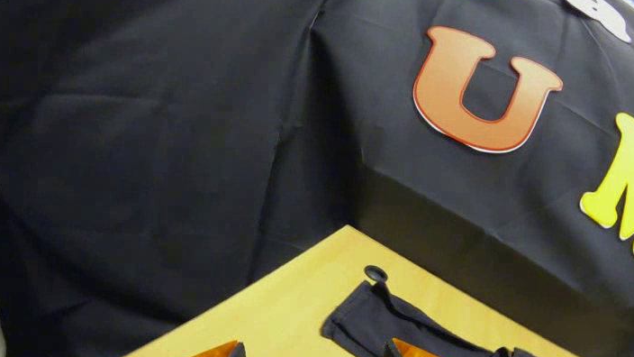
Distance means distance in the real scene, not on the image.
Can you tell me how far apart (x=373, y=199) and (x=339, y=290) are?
0.882ft

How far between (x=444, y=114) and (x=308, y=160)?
1.127ft

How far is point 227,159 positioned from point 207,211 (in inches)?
5.74

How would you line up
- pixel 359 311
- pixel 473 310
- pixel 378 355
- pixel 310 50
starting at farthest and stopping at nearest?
pixel 310 50, pixel 473 310, pixel 359 311, pixel 378 355

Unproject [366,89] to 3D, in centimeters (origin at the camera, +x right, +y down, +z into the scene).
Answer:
(10.5, -22.7, 60.9)

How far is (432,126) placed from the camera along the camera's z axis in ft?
1.853

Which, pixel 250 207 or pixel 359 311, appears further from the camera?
pixel 250 207

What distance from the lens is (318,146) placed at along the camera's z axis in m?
0.698

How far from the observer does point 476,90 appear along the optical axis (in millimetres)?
521

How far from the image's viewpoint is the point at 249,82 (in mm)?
586

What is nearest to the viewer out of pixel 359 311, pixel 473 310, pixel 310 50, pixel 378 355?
pixel 378 355

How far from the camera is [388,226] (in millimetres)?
651

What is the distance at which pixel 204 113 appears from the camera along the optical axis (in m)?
0.554

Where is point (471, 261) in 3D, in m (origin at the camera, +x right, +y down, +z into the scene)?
(0.347, 0.196, 0.551)

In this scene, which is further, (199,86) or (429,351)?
(199,86)

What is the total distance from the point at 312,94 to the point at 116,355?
3.177 feet

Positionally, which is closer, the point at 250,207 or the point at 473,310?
the point at 473,310

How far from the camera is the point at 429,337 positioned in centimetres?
37.9

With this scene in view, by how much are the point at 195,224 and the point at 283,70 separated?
0.451 meters

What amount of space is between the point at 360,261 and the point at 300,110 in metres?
0.420

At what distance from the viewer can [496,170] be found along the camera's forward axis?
0.508 m

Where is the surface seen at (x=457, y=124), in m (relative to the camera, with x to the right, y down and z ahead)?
(0.285, -0.138, 0.542)

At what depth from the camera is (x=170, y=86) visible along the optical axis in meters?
0.487
